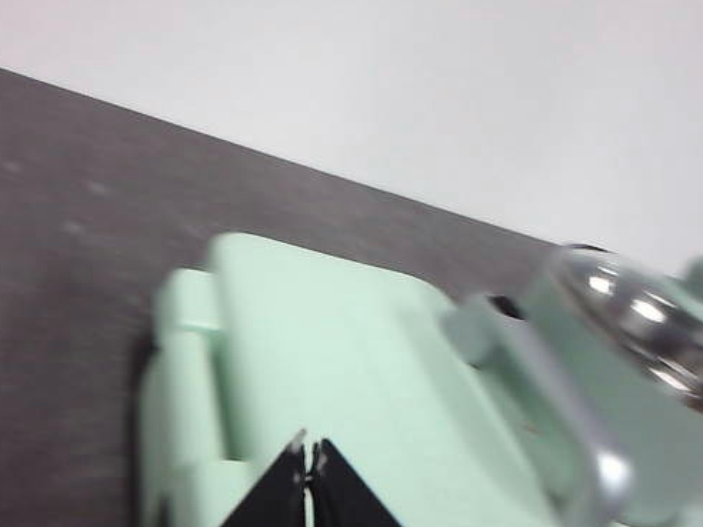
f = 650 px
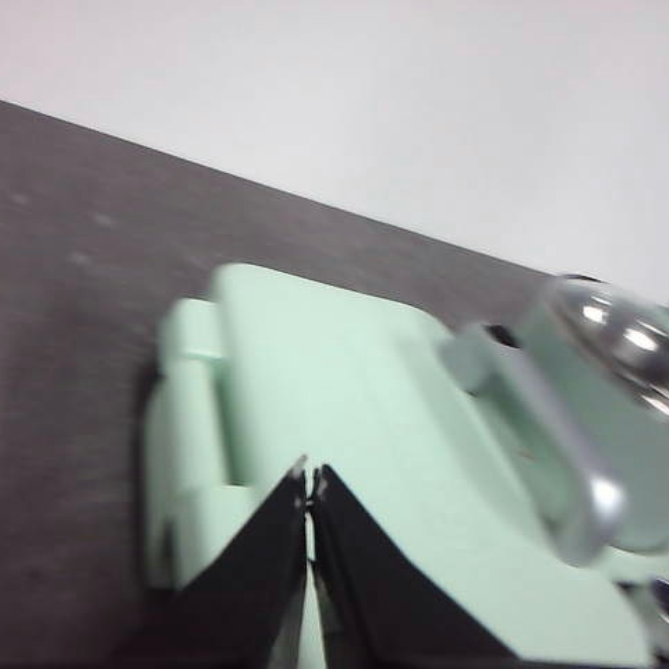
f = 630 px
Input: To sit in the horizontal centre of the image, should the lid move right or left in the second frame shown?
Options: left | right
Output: left
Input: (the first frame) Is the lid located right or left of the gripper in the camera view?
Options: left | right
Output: right
